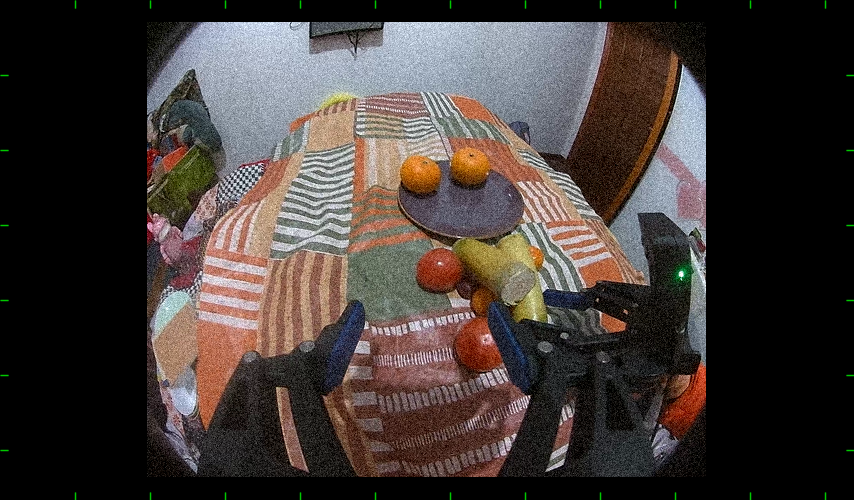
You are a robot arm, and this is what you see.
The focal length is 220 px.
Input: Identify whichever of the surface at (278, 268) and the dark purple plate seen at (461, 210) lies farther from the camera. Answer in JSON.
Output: {"result": "dark purple plate seen at (461, 210)"}
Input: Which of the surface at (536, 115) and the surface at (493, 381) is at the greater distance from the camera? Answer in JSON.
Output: {"result": "surface at (536, 115)"}
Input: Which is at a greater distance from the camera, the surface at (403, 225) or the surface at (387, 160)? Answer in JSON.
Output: {"result": "surface at (387, 160)"}
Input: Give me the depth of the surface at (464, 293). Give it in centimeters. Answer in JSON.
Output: {"result_cm": 22.5}
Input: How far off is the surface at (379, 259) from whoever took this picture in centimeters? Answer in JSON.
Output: {"result_cm": 25.2}
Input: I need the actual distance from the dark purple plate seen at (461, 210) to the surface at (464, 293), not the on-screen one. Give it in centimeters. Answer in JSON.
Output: {"result_cm": 13.3}
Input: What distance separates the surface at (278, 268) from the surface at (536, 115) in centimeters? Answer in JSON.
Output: {"result_cm": 199.4}
